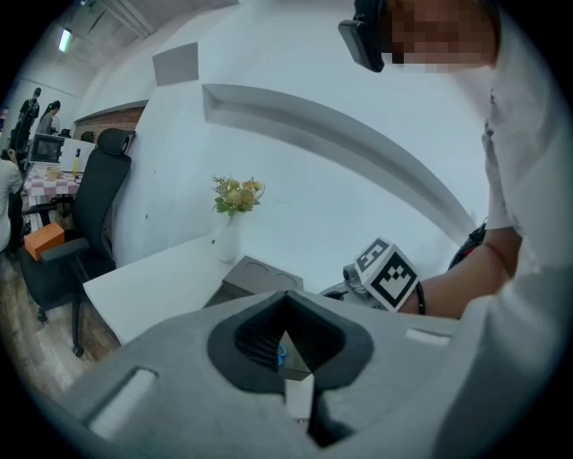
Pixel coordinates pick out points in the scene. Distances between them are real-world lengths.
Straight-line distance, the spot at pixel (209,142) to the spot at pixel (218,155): 10.7 centimetres.
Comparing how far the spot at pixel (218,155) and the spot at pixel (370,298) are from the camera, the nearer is the spot at pixel (370,298).
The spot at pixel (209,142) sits 61.4 centimetres from the camera.
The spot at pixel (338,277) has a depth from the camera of 69.5 centimetres.
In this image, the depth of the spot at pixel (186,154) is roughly 58.9 centimetres.
